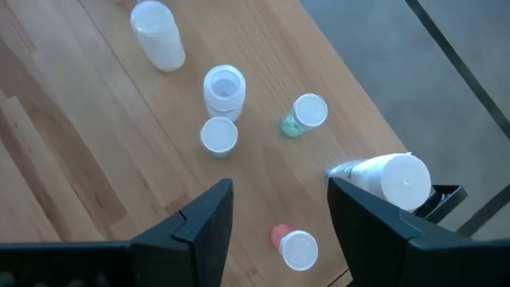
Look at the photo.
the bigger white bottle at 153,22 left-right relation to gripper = Left.
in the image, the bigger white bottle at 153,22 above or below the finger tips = Above.
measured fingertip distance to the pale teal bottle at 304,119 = 9.7 centimetres.
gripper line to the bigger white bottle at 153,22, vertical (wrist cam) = Up by 7.4 centimetres.
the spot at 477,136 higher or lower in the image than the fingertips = Higher.
